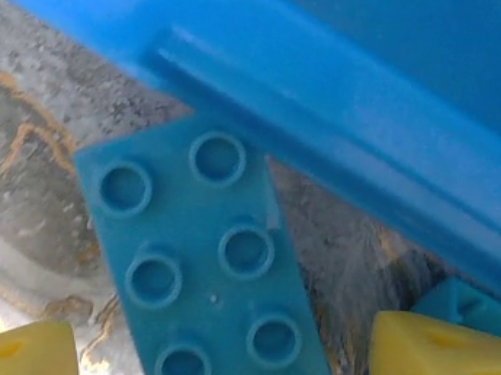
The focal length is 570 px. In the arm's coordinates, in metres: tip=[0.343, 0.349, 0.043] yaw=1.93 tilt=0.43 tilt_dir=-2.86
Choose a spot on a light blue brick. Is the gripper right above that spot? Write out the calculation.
Light blue brick: at (208, 287)
Going straight down, the gripper lands at: (222, 336)
Gap right in the picture ≈ -0.002 m
Gap up in the picture ≈ 0.008 m
Picture right, in the arm's axes = (cos(yaw), sin(yaw)) = (cos(1.93), sin(1.93)) = (-0.352, 0.936)
Picture up, in the arm's axes = (-sin(yaw), cos(yaw)) = (-0.936, -0.352)
Move = gap right × picture right + gap up × picture up = -0.002 × (-0.352, 0.936) + 0.008 × (-0.936, -0.352) = (-0.007, -0.005) m
Goal = tip + move = (0.343, 0.349) + (-0.007, -0.005) = (0.336, 0.344) m
Distance to move = √((-0.007)² + (-0.005)²) = 0.009 m
Lined up (within 0.02 m)? 0.009 < 0.02, so yes
